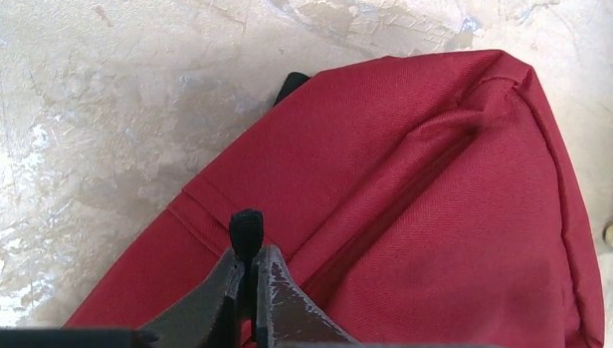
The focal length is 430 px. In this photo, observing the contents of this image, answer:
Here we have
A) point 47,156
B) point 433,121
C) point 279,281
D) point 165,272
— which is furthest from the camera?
point 433,121

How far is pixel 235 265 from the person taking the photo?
0.119 m

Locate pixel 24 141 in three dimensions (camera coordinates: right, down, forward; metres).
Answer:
(-0.141, -0.016, 0.204)

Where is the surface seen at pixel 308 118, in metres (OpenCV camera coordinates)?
(0.001, -0.028, 0.220)

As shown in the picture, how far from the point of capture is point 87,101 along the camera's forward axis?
217 millimetres

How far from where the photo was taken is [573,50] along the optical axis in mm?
431

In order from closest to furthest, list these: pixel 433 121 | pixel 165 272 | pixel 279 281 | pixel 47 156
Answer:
pixel 279 281 → pixel 165 272 → pixel 47 156 → pixel 433 121

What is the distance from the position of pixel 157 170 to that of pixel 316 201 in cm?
9.4

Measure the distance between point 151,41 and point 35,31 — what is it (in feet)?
0.185

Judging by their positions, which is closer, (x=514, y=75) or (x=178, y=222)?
(x=178, y=222)

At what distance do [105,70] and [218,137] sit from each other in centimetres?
7.1

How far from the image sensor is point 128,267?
0.630 feet

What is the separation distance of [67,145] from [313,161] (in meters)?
0.128

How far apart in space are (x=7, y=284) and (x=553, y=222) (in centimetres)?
32.2

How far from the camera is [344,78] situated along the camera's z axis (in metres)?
0.233

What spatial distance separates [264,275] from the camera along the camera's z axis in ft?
0.363

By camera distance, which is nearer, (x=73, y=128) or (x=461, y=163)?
(x=73, y=128)

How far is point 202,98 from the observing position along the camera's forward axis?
24.8cm

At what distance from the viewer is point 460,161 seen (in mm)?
243

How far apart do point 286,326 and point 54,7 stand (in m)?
0.208

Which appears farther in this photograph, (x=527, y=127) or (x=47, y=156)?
(x=527, y=127)

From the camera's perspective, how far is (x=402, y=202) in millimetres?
235

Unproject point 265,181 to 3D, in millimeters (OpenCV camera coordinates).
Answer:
(-20, 4, 206)
